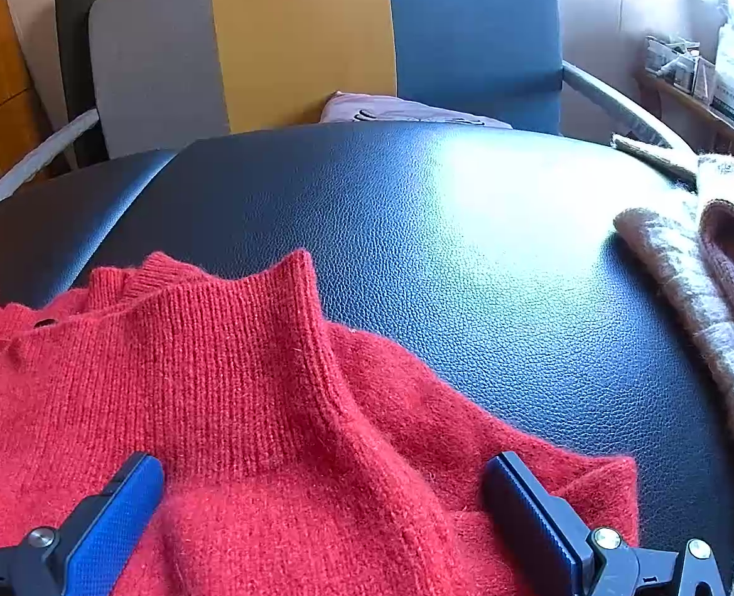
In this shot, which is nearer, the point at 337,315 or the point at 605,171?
the point at 337,315

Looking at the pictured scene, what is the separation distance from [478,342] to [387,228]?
83 millimetres

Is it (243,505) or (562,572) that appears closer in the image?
(562,572)

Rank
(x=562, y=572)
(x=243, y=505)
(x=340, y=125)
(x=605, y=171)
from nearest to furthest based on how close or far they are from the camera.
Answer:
(x=562, y=572), (x=243, y=505), (x=605, y=171), (x=340, y=125)

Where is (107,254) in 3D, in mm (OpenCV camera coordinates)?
(-167, -33, 208)

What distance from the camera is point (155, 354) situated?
0.449 ft

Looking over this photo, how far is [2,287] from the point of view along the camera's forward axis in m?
0.20

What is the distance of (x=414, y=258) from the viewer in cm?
18.2

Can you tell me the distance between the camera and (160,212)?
0.24 metres

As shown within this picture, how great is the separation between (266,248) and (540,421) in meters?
0.15

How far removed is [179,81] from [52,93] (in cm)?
76.4

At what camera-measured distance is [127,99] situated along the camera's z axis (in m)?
0.66

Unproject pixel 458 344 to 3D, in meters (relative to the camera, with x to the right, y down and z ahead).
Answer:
(0.035, 0.017, 0.145)

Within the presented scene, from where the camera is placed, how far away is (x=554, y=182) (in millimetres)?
238

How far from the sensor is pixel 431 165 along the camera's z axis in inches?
9.91

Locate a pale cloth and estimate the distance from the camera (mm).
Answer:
(405, 109), 655 mm

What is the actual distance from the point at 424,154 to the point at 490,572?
0.26 meters

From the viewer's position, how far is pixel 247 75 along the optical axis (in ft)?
2.08

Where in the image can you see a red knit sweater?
(261, 404)
